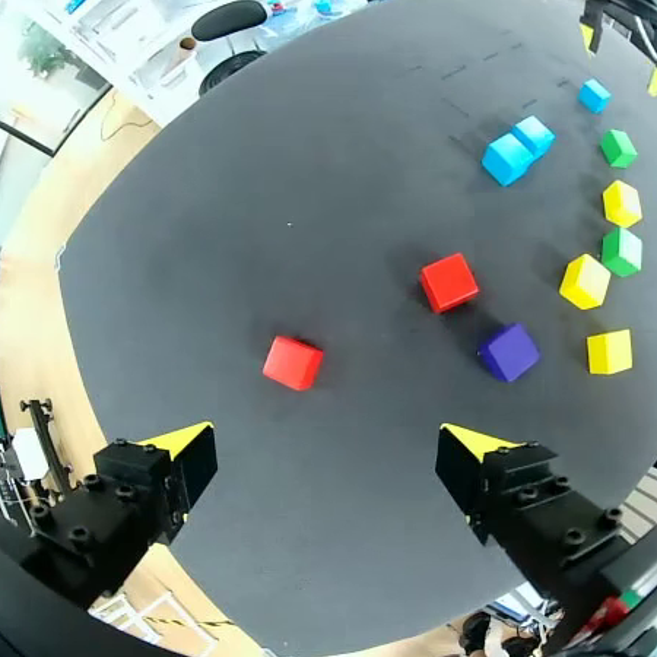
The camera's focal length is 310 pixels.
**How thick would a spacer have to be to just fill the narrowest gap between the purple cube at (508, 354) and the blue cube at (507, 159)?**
4.8 inches.

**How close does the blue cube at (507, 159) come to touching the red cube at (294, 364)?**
8.0 inches.

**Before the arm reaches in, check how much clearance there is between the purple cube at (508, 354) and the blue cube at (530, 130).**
6.0 inches.

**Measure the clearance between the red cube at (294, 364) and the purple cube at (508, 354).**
4.3 inches.

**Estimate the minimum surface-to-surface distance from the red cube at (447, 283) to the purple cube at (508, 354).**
1.2 inches.

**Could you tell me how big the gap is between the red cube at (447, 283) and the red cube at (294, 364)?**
3.3 inches.

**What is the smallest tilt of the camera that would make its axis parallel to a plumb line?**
14°.

